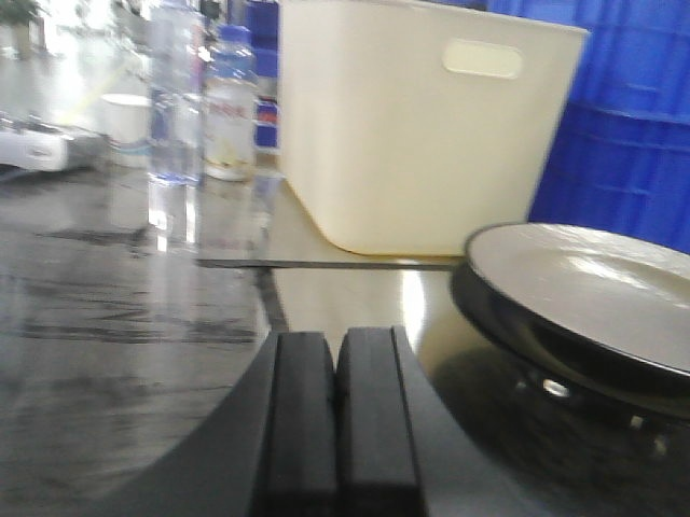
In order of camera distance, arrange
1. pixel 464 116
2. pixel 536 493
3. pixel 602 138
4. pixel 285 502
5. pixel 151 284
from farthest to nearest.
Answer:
1. pixel 602 138
2. pixel 464 116
3. pixel 151 284
4. pixel 536 493
5. pixel 285 502

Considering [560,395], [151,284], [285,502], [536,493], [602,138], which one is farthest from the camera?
[602,138]

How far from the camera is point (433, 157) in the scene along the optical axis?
19.20 inches

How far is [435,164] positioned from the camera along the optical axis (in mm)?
491

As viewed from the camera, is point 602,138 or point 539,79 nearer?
point 539,79

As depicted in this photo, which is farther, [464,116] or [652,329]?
[464,116]

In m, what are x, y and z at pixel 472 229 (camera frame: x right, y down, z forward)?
(0.139, -0.007, 0.533)

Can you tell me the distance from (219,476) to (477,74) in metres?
0.453

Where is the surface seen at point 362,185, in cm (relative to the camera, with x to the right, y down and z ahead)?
(2.7, -4.7, 49.4)

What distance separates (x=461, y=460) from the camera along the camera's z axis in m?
0.072

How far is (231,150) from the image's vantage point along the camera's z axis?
0.703 m

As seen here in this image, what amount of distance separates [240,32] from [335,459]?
0.665 m

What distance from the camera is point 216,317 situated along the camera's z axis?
38.6 cm

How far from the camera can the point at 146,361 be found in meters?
0.326

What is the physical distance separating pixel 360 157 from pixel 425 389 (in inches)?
16.02

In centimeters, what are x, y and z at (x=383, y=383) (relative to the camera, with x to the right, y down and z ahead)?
(0.8, 2.5, 9.0)

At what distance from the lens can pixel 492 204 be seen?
0.526 m

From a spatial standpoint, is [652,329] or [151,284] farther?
[151,284]

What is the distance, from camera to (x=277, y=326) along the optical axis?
38.4 cm

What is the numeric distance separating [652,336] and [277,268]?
0.289 m

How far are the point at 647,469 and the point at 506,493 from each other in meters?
0.287

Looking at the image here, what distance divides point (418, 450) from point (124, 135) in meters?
0.702

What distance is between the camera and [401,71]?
1.474 feet
